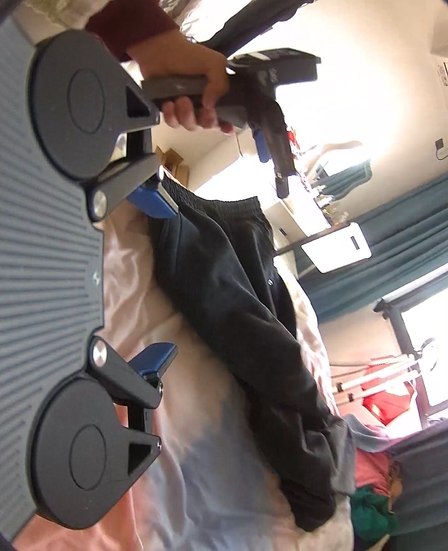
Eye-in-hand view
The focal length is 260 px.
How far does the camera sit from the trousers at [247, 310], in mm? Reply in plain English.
I'd say 419 mm.
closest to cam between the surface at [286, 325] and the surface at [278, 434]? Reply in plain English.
The surface at [278, 434] is in front.
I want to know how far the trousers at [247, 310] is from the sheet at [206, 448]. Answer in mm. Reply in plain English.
That's roughly 226 mm.
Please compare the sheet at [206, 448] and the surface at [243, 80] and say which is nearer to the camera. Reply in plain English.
The closer one is the surface at [243, 80].
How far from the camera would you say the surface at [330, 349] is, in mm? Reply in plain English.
Roughly 1809 mm from the viewpoint.
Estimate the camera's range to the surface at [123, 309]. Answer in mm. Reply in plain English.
Roughly 297 mm.
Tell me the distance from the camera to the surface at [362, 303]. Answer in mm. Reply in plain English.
Roughly 1736 mm from the viewpoint.
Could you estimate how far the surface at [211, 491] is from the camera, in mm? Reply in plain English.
Its depth is about 260 mm.
